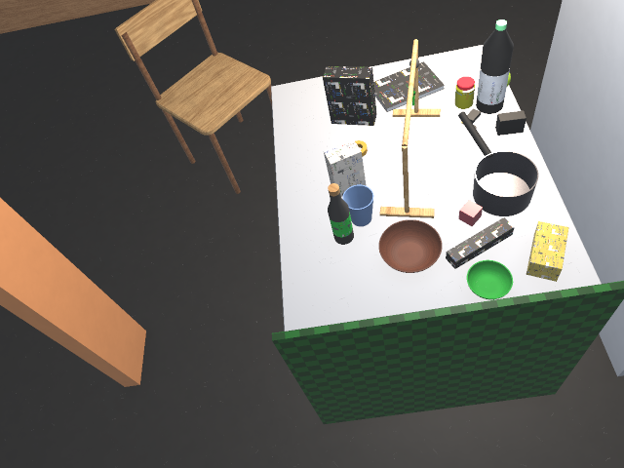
### What is the Euclidean distance between the jar at (464, 93) and the box at (480, 243) (m)?
0.56 m

### Judging from the image, how far is the point at (428, 262) from the bottle at (339, 216) (m)?
0.28 m

### Looking at this photo, what's the depth of the box at (480, 243) (m)?
1.39 m

### Which one is closer up, the bottle at (339, 216) or the jar at (464, 93)?
the bottle

### How far away from the viewer does the point at (601, 6) sit (m)?
1.54 m

